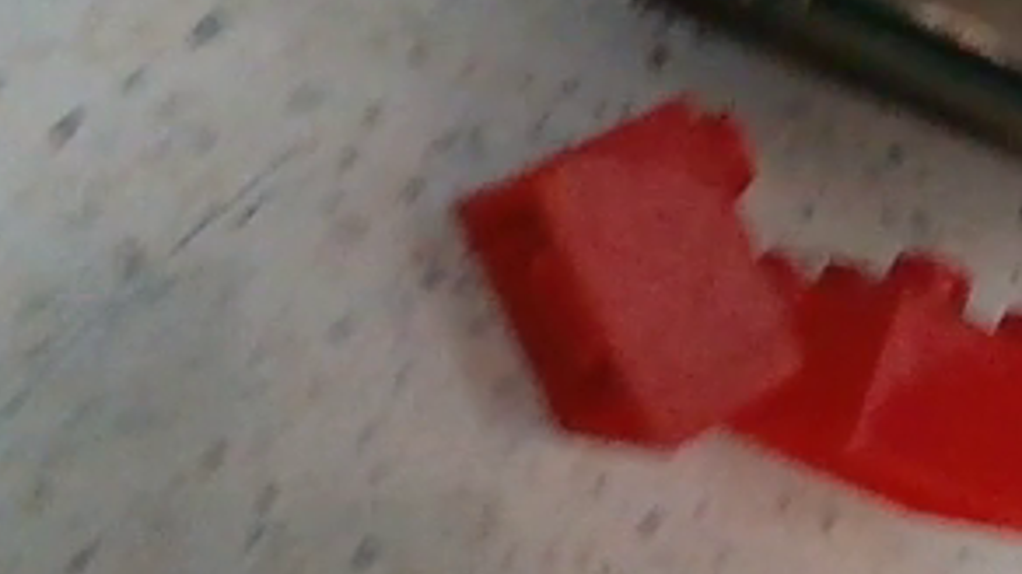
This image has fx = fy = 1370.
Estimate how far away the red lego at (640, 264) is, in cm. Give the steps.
True size ≈ 3.0 cm
Endpoints: (585, 145), (714, 425)
Size in pixels = √((714 − 585)² + (425 − 145)²) = 308 px
Distance = focal length × true size ÷ size in pixels = 1370 × 3.0 ÷ 308 = 13.3 cm
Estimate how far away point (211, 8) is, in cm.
15.2
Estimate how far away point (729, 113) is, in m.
0.17
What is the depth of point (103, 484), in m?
0.14
